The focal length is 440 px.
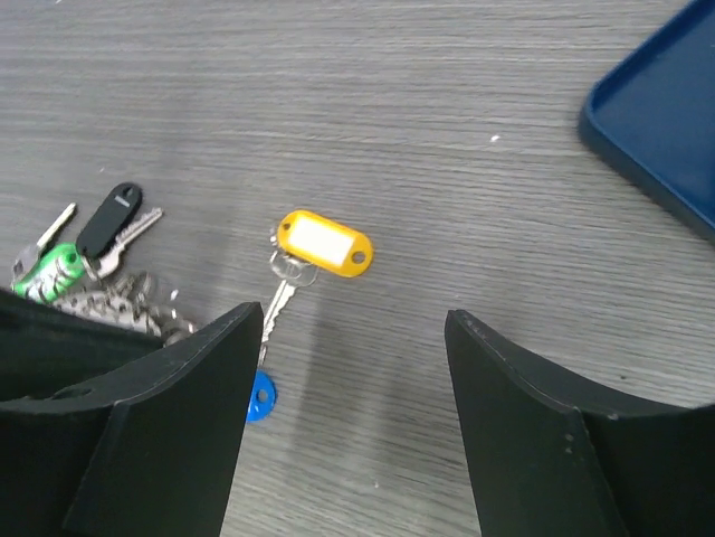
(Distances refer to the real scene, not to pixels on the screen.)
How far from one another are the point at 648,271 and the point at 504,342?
94mm

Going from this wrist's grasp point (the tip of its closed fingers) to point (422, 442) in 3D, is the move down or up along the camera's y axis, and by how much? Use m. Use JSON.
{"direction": "down", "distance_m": 0.052}

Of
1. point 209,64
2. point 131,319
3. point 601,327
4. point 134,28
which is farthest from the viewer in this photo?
point 134,28

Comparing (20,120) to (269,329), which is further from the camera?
(20,120)

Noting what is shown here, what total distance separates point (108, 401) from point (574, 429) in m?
0.073

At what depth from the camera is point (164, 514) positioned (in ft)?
0.262

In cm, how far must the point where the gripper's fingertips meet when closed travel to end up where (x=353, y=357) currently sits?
4.6

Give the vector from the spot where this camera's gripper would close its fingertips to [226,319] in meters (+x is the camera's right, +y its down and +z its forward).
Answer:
(-0.037, -0.002, -0.017)

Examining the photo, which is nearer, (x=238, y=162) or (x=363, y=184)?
(x=363, y=184)

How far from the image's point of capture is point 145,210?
23.9 centimetres

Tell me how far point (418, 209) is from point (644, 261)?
0.092 metres

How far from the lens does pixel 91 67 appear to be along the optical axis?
27.6 centimetres

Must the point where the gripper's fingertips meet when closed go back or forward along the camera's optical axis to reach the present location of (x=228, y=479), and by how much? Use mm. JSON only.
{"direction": "back", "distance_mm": 34}

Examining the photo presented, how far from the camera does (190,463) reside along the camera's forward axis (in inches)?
3.52

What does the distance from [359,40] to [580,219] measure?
142mm

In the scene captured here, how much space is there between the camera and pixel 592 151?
0.597 feet

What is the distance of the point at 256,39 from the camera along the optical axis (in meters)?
0.244

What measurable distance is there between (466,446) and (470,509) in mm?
60

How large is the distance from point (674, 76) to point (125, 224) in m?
0.269

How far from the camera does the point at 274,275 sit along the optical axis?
20.8 centimetres

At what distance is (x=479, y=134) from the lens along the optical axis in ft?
0.645

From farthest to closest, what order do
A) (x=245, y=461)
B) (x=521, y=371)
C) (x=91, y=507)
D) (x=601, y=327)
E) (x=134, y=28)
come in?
(x=134, y=28) > (x=245, y=461) > (x=601, y=327) > (x=521, y=371) > (x=91, y=507)

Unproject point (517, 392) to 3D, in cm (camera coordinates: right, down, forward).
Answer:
(3.0, 2.4, 8.4)

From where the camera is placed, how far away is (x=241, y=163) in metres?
0.228

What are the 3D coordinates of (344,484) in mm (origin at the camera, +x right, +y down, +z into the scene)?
(-6, 89, 179)

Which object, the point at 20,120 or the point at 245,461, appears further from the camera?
the point at 20,120

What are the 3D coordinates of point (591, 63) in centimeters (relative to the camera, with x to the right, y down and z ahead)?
(10.2, -9.0, 19.0)
